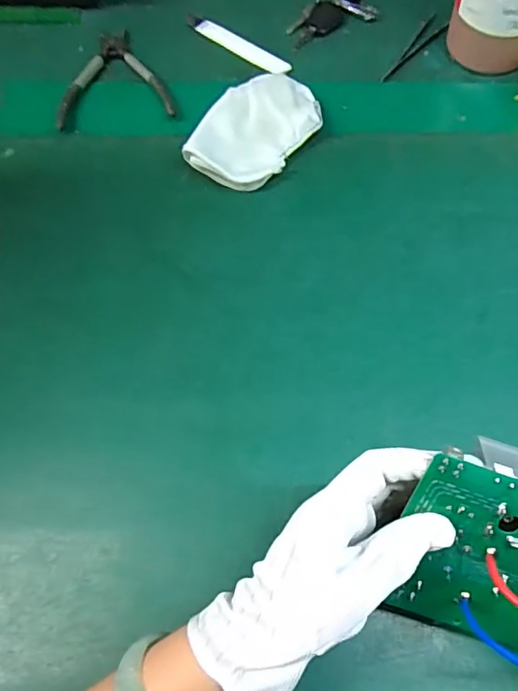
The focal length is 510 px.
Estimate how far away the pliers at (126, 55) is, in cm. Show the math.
Edges: (58, 109), (178, 110)
Physical span parallel to the image plane ≈ 11.8 cm
Span in pixels = √((178 − 58)² + (110 − 109)²) = 120 px
Depth = focal length × physical span / span in pixels = 510 × 11.8 / 120 = 50.1 cm
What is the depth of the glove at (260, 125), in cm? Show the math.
Edges: (297, 81), (208, 177)
Physical span parallel to the image plane ≈ 12.1 cm
Span in pixels = √((297 − 208)² + (177 − 81)²) = 131 px
Depth = focal length × physical span / span in pixels = 510 × 12.1 / 131 = 47.1 cm
